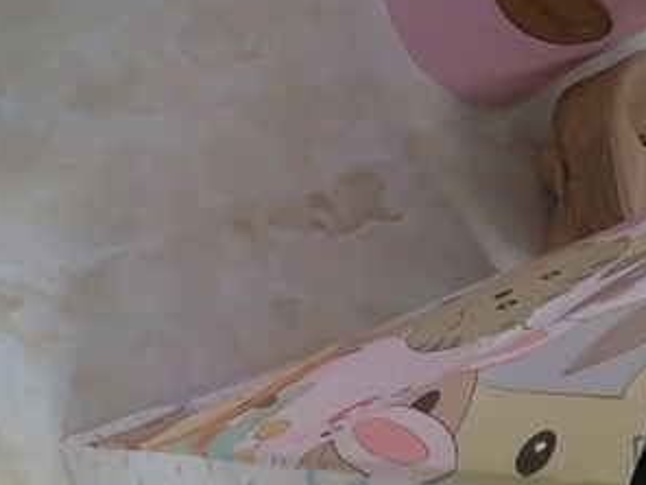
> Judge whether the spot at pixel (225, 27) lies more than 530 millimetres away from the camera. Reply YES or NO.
NO
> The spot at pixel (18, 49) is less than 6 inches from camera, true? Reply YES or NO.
NO
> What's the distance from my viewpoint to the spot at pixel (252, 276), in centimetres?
35.2 centimetres
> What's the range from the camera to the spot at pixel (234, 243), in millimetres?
351 millimetres
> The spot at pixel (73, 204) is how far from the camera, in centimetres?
32.8 centimetres
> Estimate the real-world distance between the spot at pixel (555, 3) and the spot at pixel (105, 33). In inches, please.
7.0 inches
